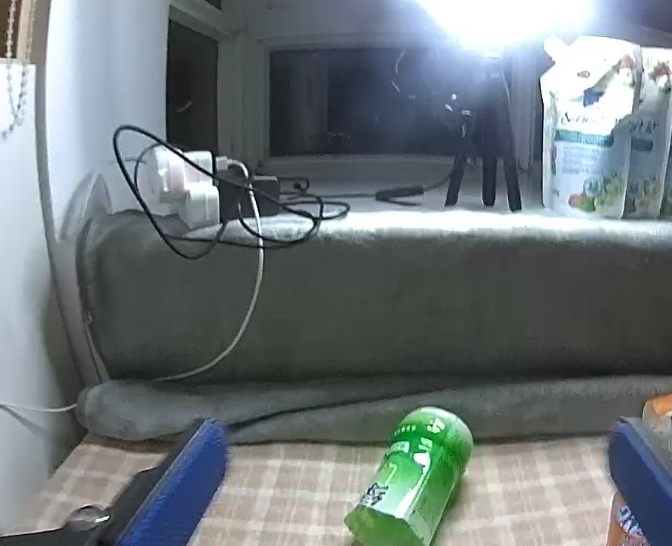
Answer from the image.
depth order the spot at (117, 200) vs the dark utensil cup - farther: Not in view
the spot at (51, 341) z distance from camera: 45 centimeters
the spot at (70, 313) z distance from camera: 46 centimeters
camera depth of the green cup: 28 centimeters
